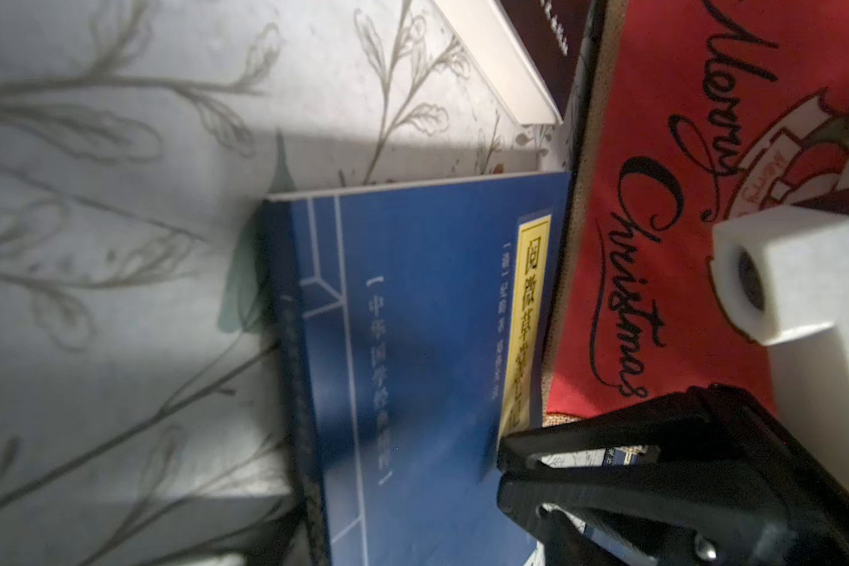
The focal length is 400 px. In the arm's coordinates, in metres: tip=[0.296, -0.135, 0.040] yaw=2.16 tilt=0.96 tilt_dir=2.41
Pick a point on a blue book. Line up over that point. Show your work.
Blue book: pixel (411, 272)
Where the gripper would land: (385, 506)
Gap right in the image ~ 0.009 m
Gap up in the image ~ 0.055 m
Image right, in the arm's axes = (cos(yaw), sin(yaw)) = (cos(2.16), sin(2.16)) = (-0.556, 0.831)
Image up, in the arm's axes = (-sin(yaw), cos(yaw)) = (-0.831, -0.556)
Move = gap right * image right + gap up * image up = 0.009 * (-0.556, 0.831) + 0.055 * (-0.831, -0.556) = (-0.051, -0.023) m
New position = tip + move = (0.296, -0.135) + (-0.051, -0.023) = (0.245, -0.158) m
Distance to move = sqrt((-0.051)**2 + (-0.023)**2) = 0.056 m
Lined up before moving (within 0.02 m)? 0.056 >= 0.02, so no
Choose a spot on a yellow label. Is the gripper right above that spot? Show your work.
Yellow label: pixel (530, 253)
Where the gripper would land: (385, 506)
Gap right in the image ~ 0.081 m
Gap up in the image ~ 0.051 m
Image right, in the arm's axes = (cos(yaw), sin(yaw)) = (cos(2.16), sin(2.16)) = (-0.556, 0.831)
Image up, in the arm's axes = (-sin(yaw), cos(yaw)) = (-0.831, -0.556)
Move = gap right * image right + gap up * image up = 0.081 * (-0.556, 0.831) + 0.051 * (-0.831, -0.556) = (-0.087, 0.039) m
New position = tip + move = (0.296, -0.135) + (-0.087, 0.039) = (0.209, -0.096) m
Distance to move = sqrt((-0.087)**2 + 0.039**2) = 0.095 m
Lined up (within 0.02 m)? 0.095 >= 0.02, so no
